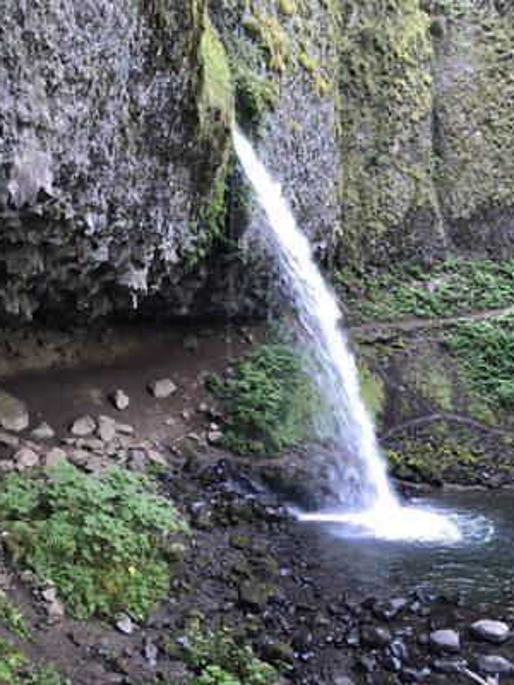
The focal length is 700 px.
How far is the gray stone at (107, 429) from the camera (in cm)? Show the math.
Endpoints: (106, 415), (106, 443)
Physical size: about 39.5 cm
Size in pixels = 443 - 415 = 28 px
Distance from the camera = focal length * physical size / size in pixels = 700 * 39.5 / 28 = 987.5 cm
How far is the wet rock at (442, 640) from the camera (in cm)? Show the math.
Endpoints: (427, 640), (460, 640)
Physical size: about 34.5 cm
Size in pixels = 460 - 427 = 33 px
Distance from the camera = focal length * physical size / size in pixels = 700 * 34.5 / 33 = 731.8 cm
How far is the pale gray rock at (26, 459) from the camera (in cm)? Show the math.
Endpoints: (12, 458), (40, 458)
Physical size: about 33.4 cm
Size in pixels = 40 - 12 = 28 px
Distance from the camera = focal length * physical size / size in pixels = 700 * 33.4 / 28 = 835.0 cm
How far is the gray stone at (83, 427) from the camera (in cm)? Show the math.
Endpoints: (70, 426), (97, 426)
Physical size: about 38.3 cm
Size in pixels = 97 - 70 = 27 px
Distance from the camera = focal length * physical size / size in pixels = 700 * 38.3 / 27 = 993.0 cm
